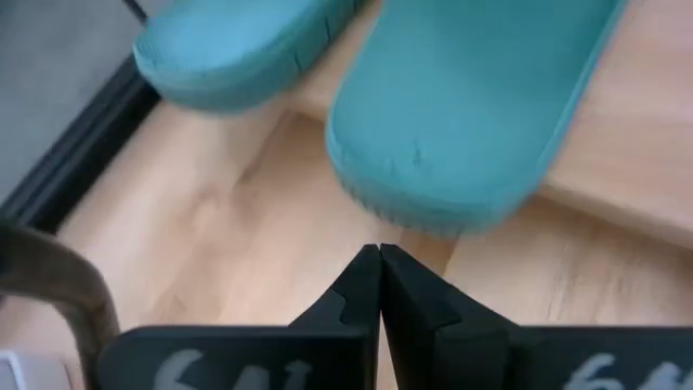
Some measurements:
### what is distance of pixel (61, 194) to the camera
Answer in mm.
About 220 mm.

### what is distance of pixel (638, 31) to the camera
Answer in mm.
About 160 mm.

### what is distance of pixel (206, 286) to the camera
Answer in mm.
About 192 mm.

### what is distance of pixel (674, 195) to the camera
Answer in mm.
About 129 mm.

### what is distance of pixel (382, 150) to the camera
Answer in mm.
About 131 mm.

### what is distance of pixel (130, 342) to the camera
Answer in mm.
About 34 mm.

